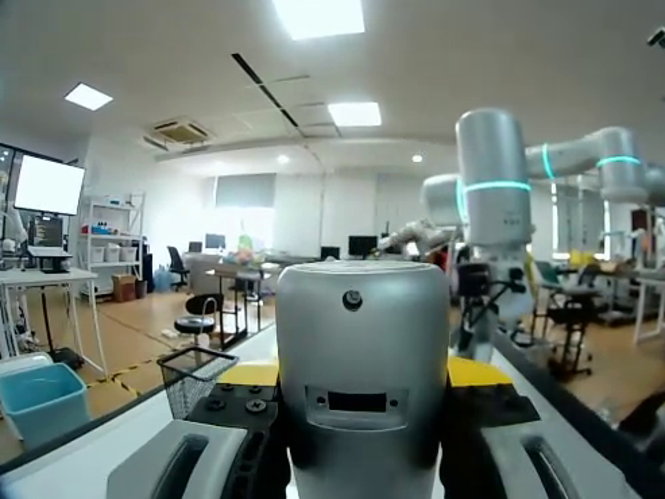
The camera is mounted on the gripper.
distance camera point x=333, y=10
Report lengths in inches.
Its depth is about 57.1 in.
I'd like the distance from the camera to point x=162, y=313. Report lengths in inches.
Estimated at 129.4 in.
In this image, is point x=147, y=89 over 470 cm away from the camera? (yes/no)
no
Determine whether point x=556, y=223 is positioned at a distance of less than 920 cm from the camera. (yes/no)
yes
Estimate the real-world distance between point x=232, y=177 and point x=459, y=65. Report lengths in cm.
Roughly 452.6 cm in a straight line.
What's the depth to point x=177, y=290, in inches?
190.4 in.
